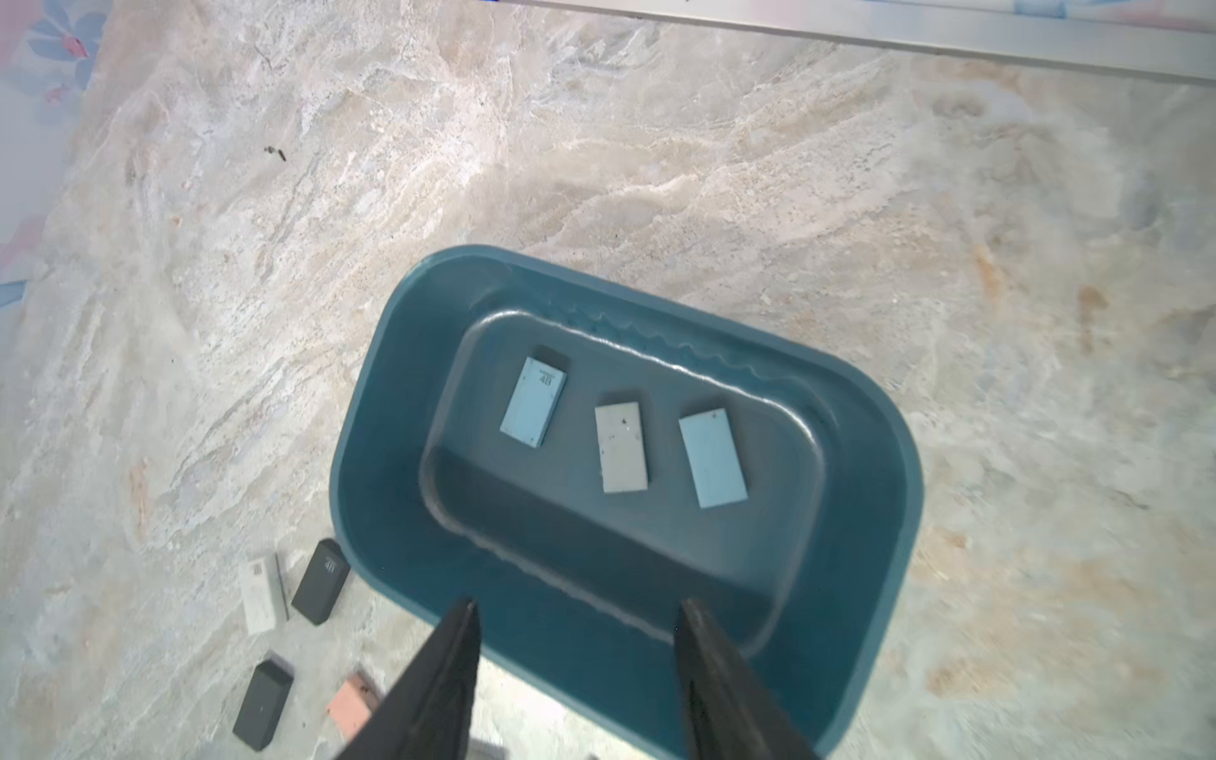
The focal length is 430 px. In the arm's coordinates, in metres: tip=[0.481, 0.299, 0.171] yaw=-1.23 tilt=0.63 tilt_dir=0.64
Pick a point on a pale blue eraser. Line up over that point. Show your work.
Pale blue eraser: at (534, 399)
Going straight down, the gripper lands at: (640, 514)
Gap right in the image ~ -0.058 m
Gap up in the image ~ 0.060 m
Image right, in the arm's axes = (cos(yaw), sin(yaw)) = (cos(-1.23), sin(-1.23)) = (0.334, -0.942)
Image up, in the arm's axes = (-sin(yaw), cos(yaw)) = (0.942, 0.334)
Move = gap right * image right + gap up * image up = -0.058 * (0.334, -0.942) + 0.060 * (0.942, 0.334) = (0.037, 0.075) m
Goal = tip + move = (0.481, 0.299) + (0.037, 0.075) = (0.518, 0.374) m
Length of the move = sqrt(0.037**2 + 0.075**2) = 0.084 m
Lined up to begin with (within 0.02 m)? 0.084 >= 0.02, so no
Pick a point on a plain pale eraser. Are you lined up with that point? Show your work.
Plain pale eraser: at (618, 420)
Going straight down, the gripper lands at: (640, 514)
Gap right in the image ~ -0.010 m
Gap up in the image ~ 0.048 m
Image right, in the arm's axes = (cos(yaw), sin(yaw)) = (cos(-1.23), sin(-1.23)) = (0.334, -0.942)
Image up, in the arm's axes = (-sin(yaw), cos(yaw)) = (0.942, 0.334)
Move = gap right * image right + gap up * image up = -0.010 * (0.334, -0.942) + 0.048 * (0.942, 0.334) = (0.042, 0.025) m
Goal = tip + move = (0.481, 0.299) + (0.042, 0.025) = (0.523, 0.324) m
Length of the move = sqrt(0.042**2 + 0.025**2) = 0.049 m
Lined up (within 0.02 m)? 0.049 >= 0.02, so no
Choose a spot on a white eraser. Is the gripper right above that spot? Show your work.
White eraser: at (259, 571)
Going straight down, the gripper lands at: (640, 514)
Gap right in the image ~ -0.254 m
Gap up in the image ~ -0.045 m
Image right, in the arm's axes = (cos(yaw), sin(yaw)) = (cos(-1.23), sin(-1.23)) = (0.334, -0.942)
Image up, in the arm's axes = (-sin(yaw), cos(yaw)) = (0.942, 0.334)
Move = gap right * image right + gap up * image up = -0.254 * (0.334, -0.942) + (-0.045) * (0.942, 0.334) = (-0.127, 0.224) m
Goal = tip + move = (0.481, 0.299) + (-0.127, 0.224) = (0.354, 0.523) m
Length of the move = sqrt((-0.127)**2 + 0.224**2) = 0.257 m
Lined up (within 0.02 m)? 0.257 >= 0.02, so no
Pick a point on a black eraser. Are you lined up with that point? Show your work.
Black eraser: at (327, 571)
Going straight down, the gripper lands at: (640, 514)
Gap right in the image ~ -0.198 m
Gap up in the image ~ -0.041 m
Image right, in the arm's axes = (cos(yaw), sin(yaw)) = (cos(-1.23), sin(-1.23)) = (0.334, -0.942)
Image up, in the arm's axes = (-sin(yaw), cos(yaw)) = (0.942, 0.334)
Move = gap right * image right + gap up * image up = -0.198 * (0.334, -0.942) + (-0.041) * (0.942, 0.334) = (-0.105, 0.173) m
Goal = tip + move = (0.481, 0.299) + (-0.105, 0.173) = (0.376, 0.472) m
Length of the move = sqrt((-0.105)**2 + 0.173**2) = 0.202 m
Lined up (within 0.02 m)? 0.202 >= 0.02, so no
